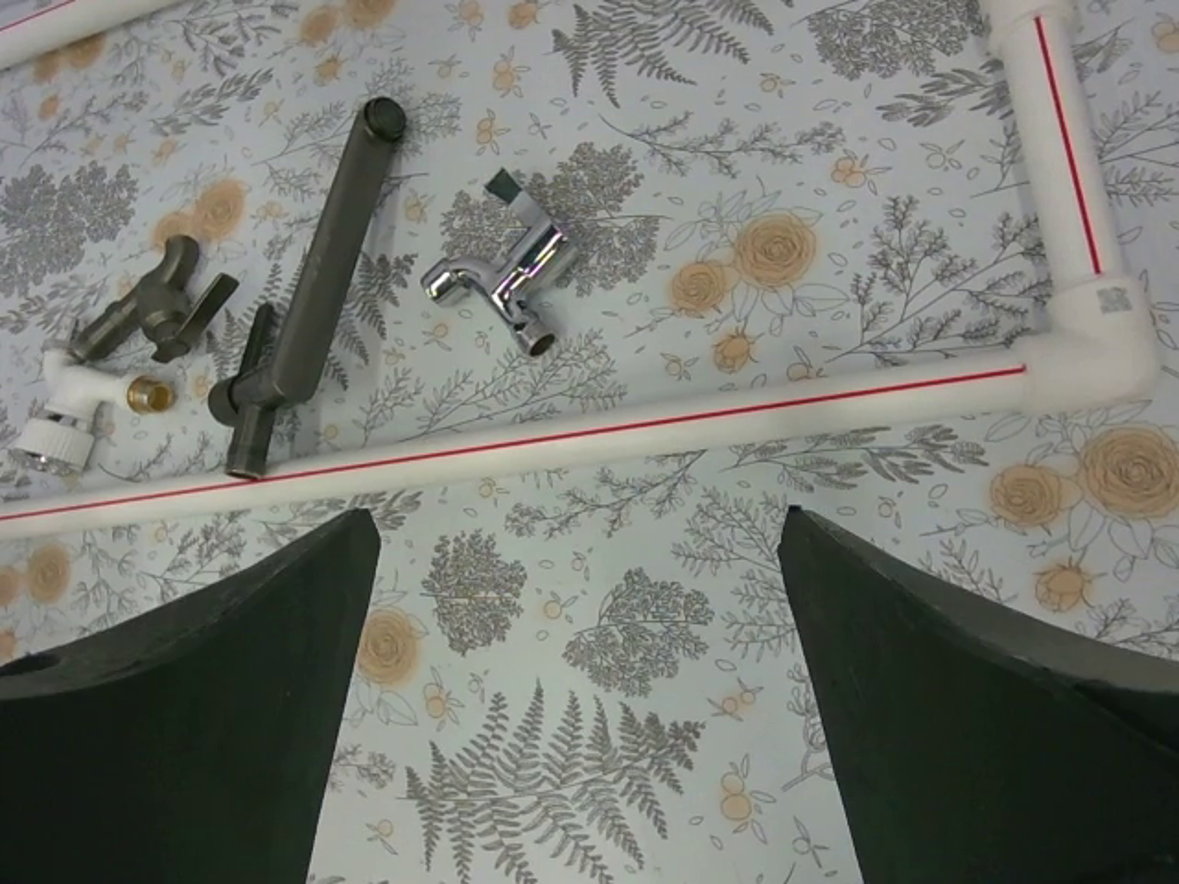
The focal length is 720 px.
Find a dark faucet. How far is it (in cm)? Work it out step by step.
Position in the image: (244, 400)
Edges: (227, 458), (405, 123)
Size in the image = √((405 - 227)² + (458 - 123)²) = 379 px
Physical size ≈ 22.1 cm
Depth = focal length · physical size / size in the image = 720 · 22.1 / 379 = 42.0 cm
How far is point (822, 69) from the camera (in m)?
0.367
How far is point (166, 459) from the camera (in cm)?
45.6
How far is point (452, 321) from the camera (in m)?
0.408
